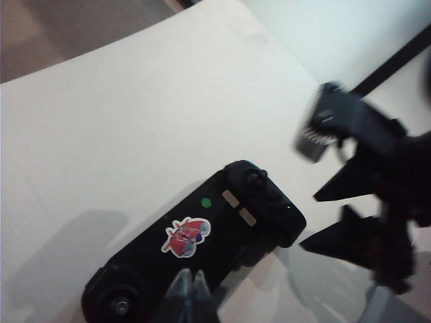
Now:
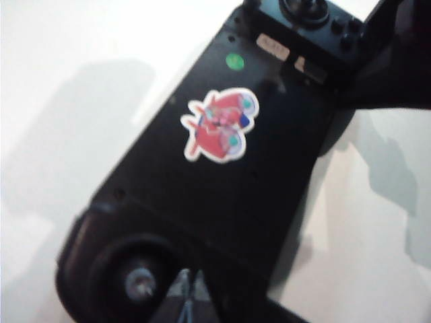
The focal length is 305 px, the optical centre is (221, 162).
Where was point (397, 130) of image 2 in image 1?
[307, 264]
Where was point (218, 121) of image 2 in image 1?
[185, 235]
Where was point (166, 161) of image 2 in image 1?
[151, 250]
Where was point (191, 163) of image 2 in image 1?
[163, 254]
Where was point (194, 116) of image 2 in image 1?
[173, 229]
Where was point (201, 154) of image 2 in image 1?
[169, 250]
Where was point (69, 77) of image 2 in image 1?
[117, 188]
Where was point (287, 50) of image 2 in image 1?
[238, 202]
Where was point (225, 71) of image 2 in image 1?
[199, 207]
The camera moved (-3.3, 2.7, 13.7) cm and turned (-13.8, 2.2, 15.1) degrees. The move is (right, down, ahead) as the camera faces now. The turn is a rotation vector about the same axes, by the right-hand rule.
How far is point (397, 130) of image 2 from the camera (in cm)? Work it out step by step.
In image 1: (307, 264)
Lens distortion: small
Without the rotation = (307, 264) rotated by (13.8, -2.2, -15.1) degrees = (304, 164)
Parallax in x = 304 - 397 = -93 px
Pixels from centre = 304 - 221 = 83 px
Depth = (focal length * move right - pixels from centre * move ahead) / parallax = (305 * (-3.3) - 83 * 13.7) / (-93) = (-1006.5 - 1137.1) / (-93) = -2143.6 / (-93) = 23.0 cm
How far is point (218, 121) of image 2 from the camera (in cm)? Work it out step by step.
In image 1: (185, 235)
Lens distortion: small
Without the rotation = (185, 235) rotated by (13.8, -2.2, -15.1) degrees = (185, 169)
Parallax in y = 169 - 121 = 48 px
Pixels from centre = 169 - 162 = 7 px
Depth = (focal length * move down - pixels from centre * move ahead) / parallax = (305 * 2.7 - 7 * 13.7) / 48 = (823.5 - 95.9) / 48 = 727.6 / 48 = 15.2 cm
